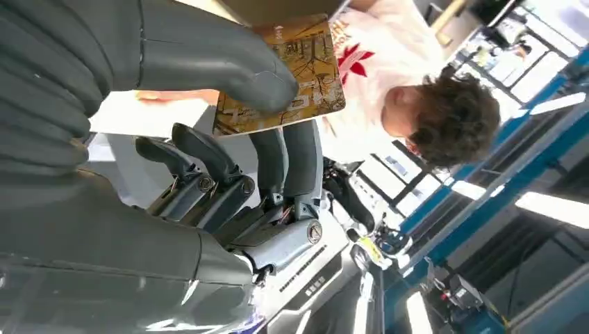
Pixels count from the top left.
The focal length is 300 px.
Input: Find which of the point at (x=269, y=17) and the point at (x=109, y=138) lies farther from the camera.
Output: It would be the point at (x=109, y=138).
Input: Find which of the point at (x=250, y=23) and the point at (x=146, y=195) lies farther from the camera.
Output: It would be the point at (x=146, y=195).
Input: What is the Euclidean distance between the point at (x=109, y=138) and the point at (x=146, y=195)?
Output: ~0.43m
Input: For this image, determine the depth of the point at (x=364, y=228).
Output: Its depth is about 1.95m.
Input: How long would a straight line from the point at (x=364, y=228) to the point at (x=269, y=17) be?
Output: About 1.79m.
